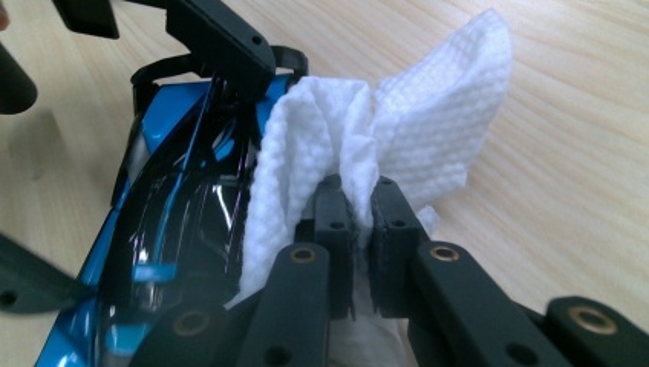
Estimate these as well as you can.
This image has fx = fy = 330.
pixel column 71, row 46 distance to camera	8.2 in
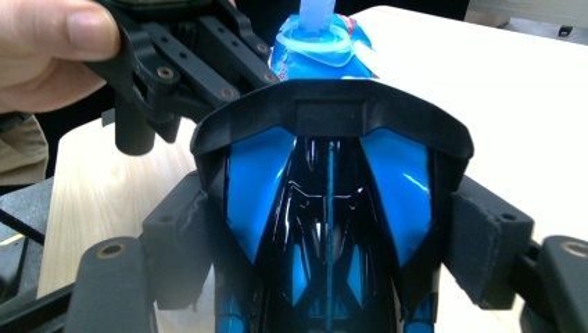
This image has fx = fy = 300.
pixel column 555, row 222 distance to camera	7.9 in
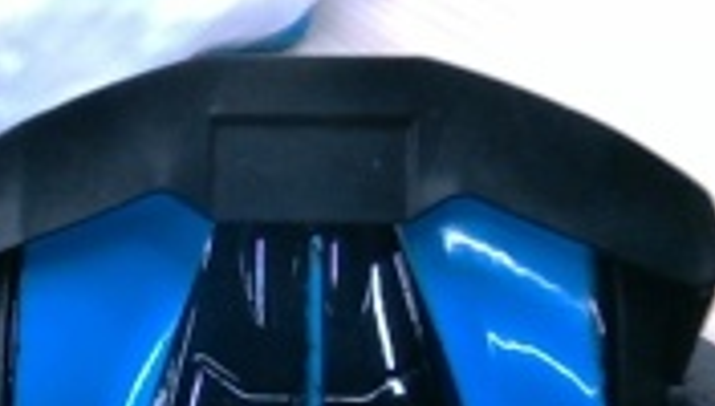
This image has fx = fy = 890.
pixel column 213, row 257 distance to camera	2.9 in
